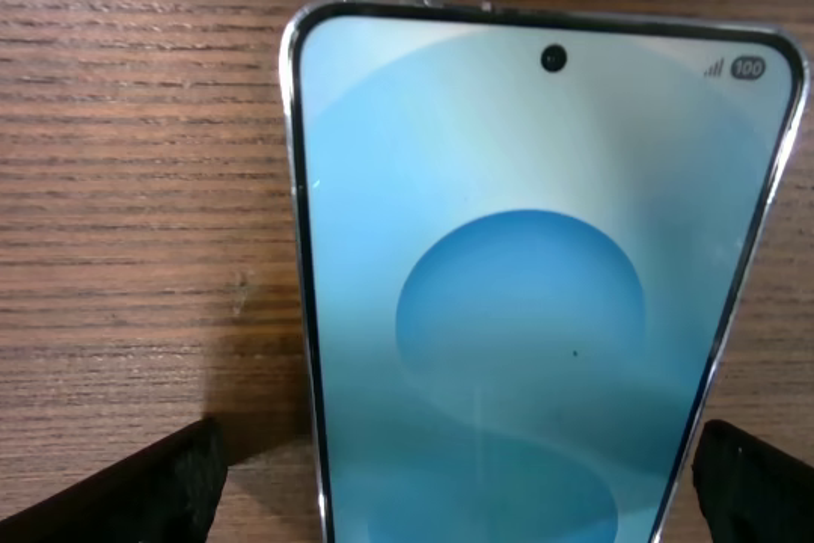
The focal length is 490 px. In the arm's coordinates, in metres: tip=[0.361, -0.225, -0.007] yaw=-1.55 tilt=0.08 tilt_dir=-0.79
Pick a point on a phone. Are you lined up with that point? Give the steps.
Phone: pixel (540, 153)
Going straight down, the gripper lands at: (462, 444)
Error right in the picture ≈ 0.010 m
Error up in the picture ≈ 0.057 m
Picture right, in the arm's axes = (cos(yaw), sin(yaw)) = (cos(-1.55), sin(-1.55)) = (0.021, -1.000)
Picture up, in the arm's axes = (-sin(yaw), cos(yaw)) = (1.000, 0.021)
Move = error right × picture right + error up × picture up = 0.010 × (0.021, -1.000) + 0.057 × (1.000, 0.021) = (0.057, -0.009) m
New position = tip + move = (0.361, -0.225) + (0.057, -0.009) = (0.418, -0.234) m
Length of the move = √(0.057² + (-0.009)²) = 0.058 m
Lined up (within 0.02 m)? 0.058 ≥ 0.02, so no
